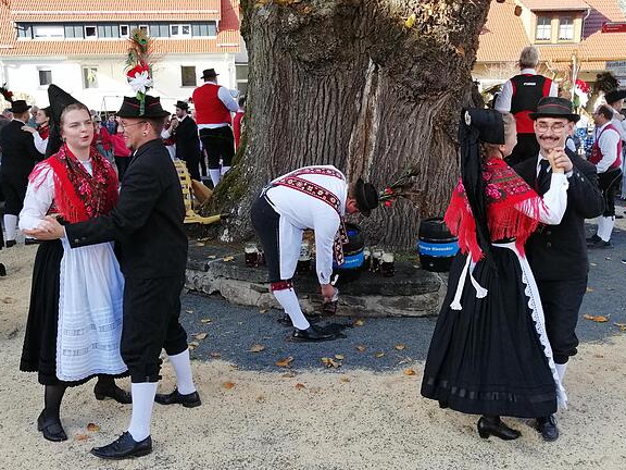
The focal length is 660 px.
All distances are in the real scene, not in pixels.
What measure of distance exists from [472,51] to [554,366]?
389 centimetres

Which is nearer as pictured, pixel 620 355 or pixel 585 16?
pixel 620 355

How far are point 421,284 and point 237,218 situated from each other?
2.35 metres

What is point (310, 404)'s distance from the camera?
4242 millimetres

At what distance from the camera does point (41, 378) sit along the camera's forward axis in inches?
146

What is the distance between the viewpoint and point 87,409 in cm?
418

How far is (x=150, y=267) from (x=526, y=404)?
6.89 ft

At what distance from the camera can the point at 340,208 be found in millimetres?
4842

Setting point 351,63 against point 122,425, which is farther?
point 351,63

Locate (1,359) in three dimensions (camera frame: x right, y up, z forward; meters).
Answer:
(-2.41, -0.96, 5.09)

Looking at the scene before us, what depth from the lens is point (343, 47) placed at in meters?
6.38

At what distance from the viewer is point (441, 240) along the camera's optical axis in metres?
5.89

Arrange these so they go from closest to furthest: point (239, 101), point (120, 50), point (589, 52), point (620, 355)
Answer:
point (620, 355) < point (239, 101) < point (589, 52) < point (120, 50)

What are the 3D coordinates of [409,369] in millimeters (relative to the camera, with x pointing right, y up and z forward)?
(688, -961, 4729)

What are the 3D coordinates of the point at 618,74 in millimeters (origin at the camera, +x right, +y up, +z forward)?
(6258, 3280, 13553)

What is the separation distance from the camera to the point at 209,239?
23.7 feet

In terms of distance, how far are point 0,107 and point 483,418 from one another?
24323mm

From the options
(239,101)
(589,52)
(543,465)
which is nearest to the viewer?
(543,465)

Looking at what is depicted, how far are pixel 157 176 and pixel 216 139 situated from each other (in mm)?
7291

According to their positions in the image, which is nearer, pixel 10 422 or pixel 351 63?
pixel 10 422

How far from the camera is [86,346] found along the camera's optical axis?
12.0ft

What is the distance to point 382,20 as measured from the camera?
20.2 ft

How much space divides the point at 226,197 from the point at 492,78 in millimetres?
24221
